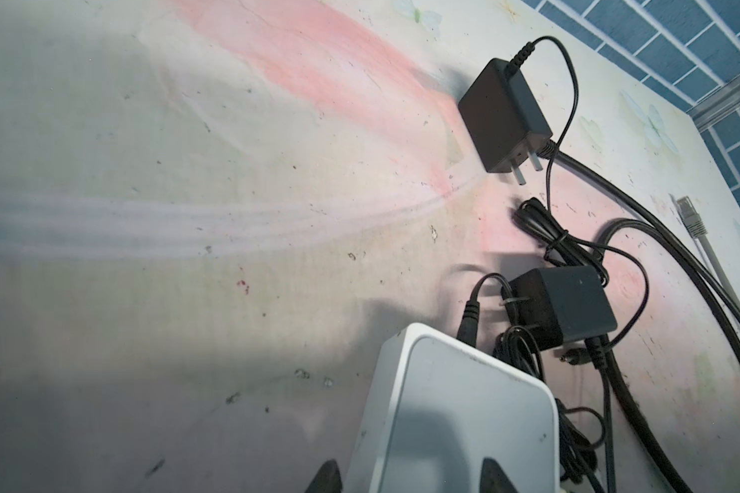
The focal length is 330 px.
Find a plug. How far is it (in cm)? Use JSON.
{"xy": [499, 110], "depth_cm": 19.8}
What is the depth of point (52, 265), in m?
0.092
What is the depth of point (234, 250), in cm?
11.7
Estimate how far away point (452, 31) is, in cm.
25.7
